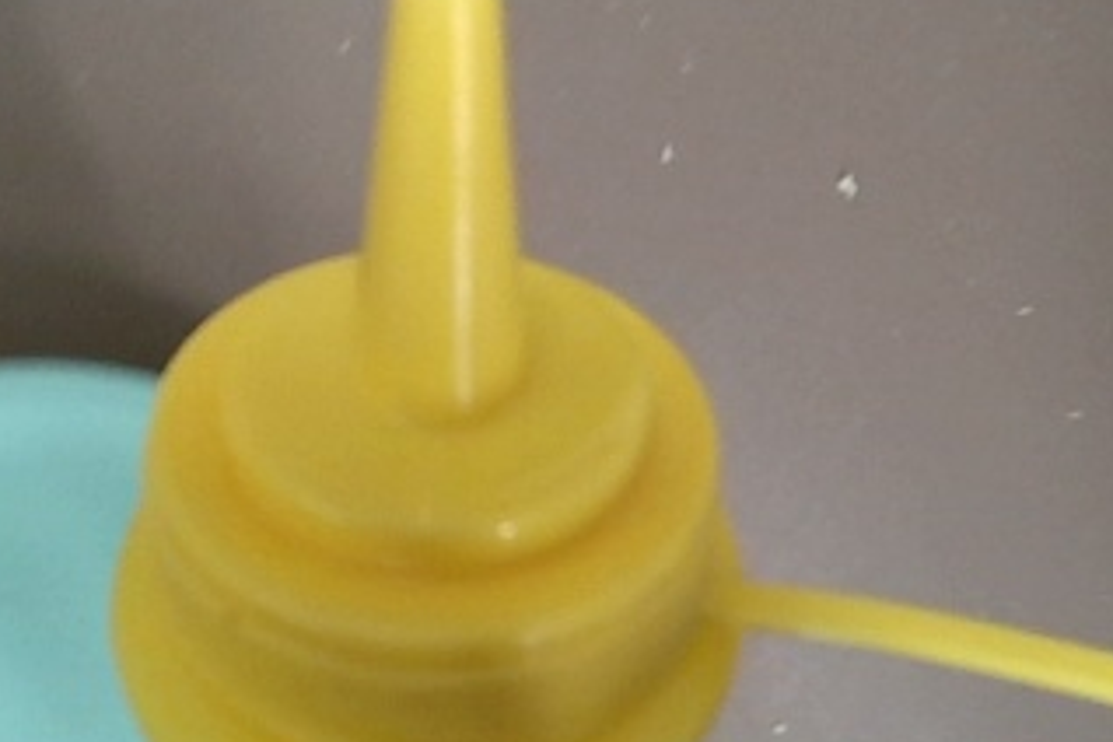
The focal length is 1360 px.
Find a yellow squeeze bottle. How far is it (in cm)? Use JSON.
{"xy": [428, 558], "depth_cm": 10.5}
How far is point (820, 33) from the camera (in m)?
0.311
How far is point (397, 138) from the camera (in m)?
0.267
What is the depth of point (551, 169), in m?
0.311
